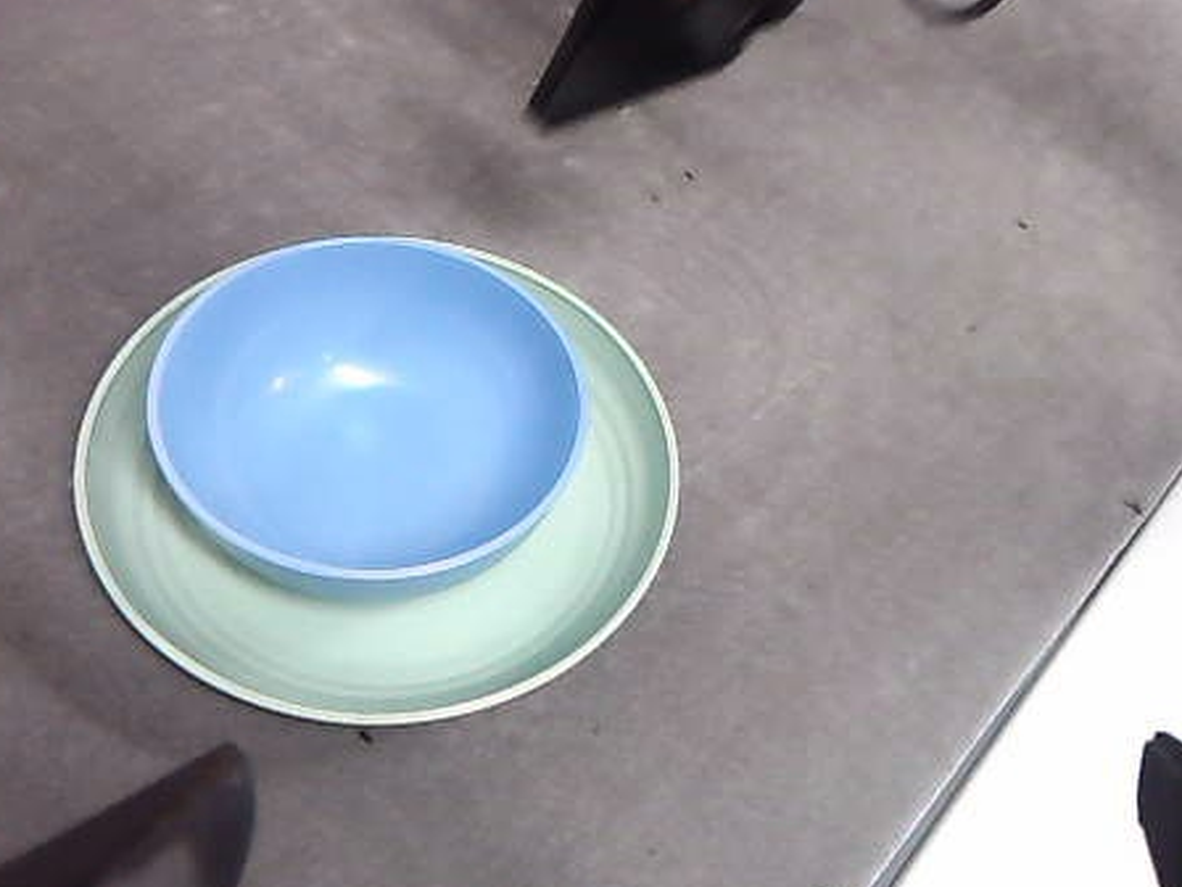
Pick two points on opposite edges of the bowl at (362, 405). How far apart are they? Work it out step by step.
Actual size ≈ 13.4 cm
Opposite edges: (227, 549), (501, 275)
Size in pixels = √((501 − 227)² + (549 − 275)²) = 387 px
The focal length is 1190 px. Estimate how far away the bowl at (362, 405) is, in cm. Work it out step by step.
Depth = focal length × actual size ÷ size in pixels = 1190 × 13.4 ÷ 387 = 41.2 cm
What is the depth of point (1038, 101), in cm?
64.3
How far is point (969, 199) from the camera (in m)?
0.59
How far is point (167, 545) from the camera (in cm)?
39.9
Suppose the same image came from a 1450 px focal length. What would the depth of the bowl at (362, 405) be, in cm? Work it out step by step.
Depth = focal length × actual size ÷ size in pixels = 1450 × 13.4 ÷ 387 = 50.2 cm
